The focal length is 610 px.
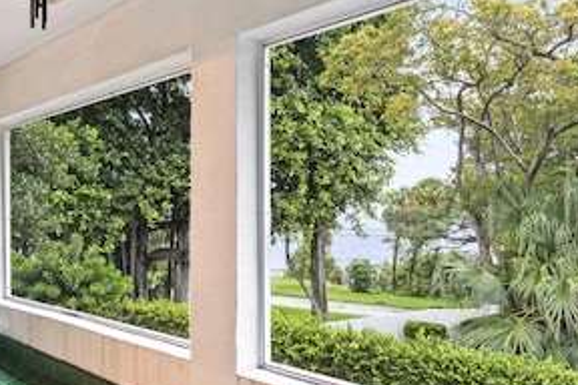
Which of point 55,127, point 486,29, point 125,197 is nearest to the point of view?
point 486,29

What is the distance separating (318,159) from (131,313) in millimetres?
2033

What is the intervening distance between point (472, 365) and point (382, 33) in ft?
5.05

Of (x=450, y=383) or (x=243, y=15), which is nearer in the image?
(x=450, y=383)

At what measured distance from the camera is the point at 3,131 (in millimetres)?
6159

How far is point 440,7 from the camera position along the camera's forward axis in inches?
110

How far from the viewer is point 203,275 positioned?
136 inches

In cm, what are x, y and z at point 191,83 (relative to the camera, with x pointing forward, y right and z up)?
(359, -59, 64)

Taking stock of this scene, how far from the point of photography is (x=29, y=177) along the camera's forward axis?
6033 millimetres

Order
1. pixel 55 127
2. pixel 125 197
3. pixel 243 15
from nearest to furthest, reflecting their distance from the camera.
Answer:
pixel 243 15 → pixel 125 197 → pixel 55 127

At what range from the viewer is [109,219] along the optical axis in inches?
189

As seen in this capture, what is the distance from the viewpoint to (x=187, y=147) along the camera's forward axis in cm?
396

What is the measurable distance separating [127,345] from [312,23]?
2352 millimetres

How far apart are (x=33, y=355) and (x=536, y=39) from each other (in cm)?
453

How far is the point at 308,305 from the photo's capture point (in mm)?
3266

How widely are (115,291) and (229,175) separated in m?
1.86

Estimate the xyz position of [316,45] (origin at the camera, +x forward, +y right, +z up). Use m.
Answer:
(3.25, 0.12, 0.75)

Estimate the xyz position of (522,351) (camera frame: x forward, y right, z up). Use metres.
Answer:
(2.51, 0.89, -0.63)

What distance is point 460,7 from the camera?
2739 mm

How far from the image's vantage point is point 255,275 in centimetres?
338

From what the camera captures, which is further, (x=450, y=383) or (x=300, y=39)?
(x=300, y=39)

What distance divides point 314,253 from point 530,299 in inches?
44.0

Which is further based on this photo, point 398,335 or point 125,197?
point 125,197
